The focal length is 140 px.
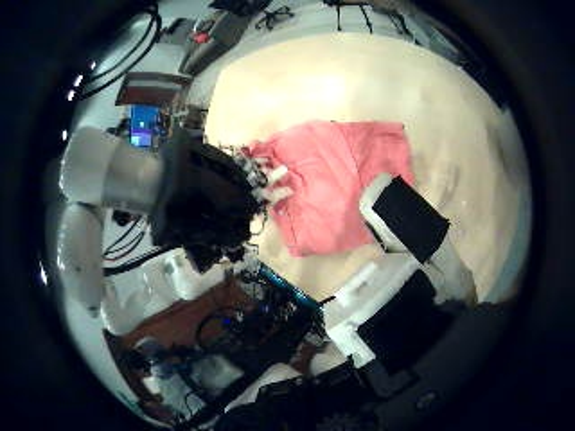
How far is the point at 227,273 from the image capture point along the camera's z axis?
427 millimetres

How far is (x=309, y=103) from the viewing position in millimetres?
262

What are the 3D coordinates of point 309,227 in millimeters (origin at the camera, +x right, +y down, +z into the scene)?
(53, 30, 260)

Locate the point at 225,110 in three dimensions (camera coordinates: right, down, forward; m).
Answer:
(-0.235, -0.416, 0.444)

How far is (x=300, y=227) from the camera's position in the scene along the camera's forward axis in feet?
0.95

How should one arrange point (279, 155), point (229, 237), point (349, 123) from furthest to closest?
point (279, 155)
point (349, 123)
point (229, 237)

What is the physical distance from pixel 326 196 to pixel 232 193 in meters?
0.15

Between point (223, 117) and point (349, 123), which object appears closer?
point (349, 123)

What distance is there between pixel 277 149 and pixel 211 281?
435 millimetres

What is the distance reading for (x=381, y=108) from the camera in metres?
0.18

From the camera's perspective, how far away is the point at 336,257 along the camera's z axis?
0.979 ft

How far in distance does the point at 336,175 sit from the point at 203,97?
3.40 m

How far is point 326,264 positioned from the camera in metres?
0.32

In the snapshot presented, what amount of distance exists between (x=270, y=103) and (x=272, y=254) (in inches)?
18.10

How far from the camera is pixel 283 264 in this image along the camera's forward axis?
403mm

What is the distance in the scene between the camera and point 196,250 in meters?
0.21

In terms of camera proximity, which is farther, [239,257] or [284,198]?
[284,198]

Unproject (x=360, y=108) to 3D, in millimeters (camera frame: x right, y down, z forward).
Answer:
(156, -209, 206)

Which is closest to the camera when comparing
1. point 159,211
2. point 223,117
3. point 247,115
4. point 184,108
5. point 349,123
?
point 159,211

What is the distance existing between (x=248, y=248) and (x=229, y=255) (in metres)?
0.05

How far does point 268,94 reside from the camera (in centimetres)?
31.9

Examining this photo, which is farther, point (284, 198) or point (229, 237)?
point (284, 198)

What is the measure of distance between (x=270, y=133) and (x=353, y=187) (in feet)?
0.89
